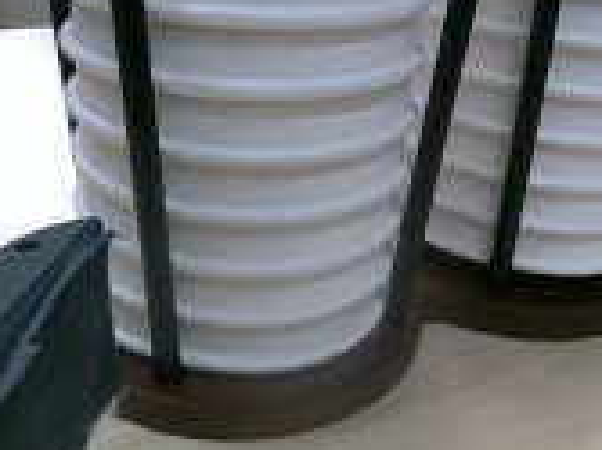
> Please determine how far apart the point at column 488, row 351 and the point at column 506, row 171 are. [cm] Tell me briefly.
Estimated: 5.3 centimetres.
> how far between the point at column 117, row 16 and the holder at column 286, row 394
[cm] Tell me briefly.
Around 9.7 centimetres, point to point.
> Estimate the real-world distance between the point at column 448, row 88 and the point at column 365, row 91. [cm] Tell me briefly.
3.0 centimetres
